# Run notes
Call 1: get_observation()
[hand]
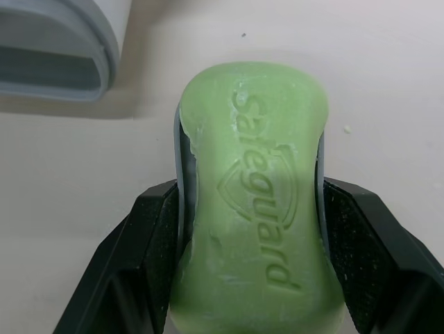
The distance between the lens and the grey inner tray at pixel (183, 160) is 9.2 cm.
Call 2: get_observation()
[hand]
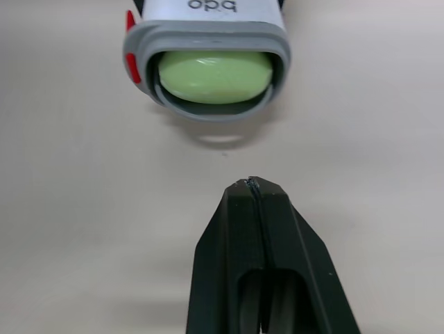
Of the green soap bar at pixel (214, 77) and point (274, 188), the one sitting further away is the green soap bar at pixel (214, 77).
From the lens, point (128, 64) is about 11.1 cm away.
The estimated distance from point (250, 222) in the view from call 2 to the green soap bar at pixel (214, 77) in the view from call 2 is 6.1 cm.
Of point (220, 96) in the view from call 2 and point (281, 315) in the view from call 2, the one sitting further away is point (220, 96) in the view from call 2.
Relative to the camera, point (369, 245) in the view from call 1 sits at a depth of 6.4 cm.
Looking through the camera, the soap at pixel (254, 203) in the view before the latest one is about 7.2 cm away.
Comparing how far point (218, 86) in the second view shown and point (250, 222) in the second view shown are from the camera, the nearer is point (250, 222) in the second view shown.
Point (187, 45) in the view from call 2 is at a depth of 10.0 cm.
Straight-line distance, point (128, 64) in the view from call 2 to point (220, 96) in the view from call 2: 4.1 cm.
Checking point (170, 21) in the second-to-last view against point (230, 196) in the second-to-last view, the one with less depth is point (230, 196) in the second-to-last view.
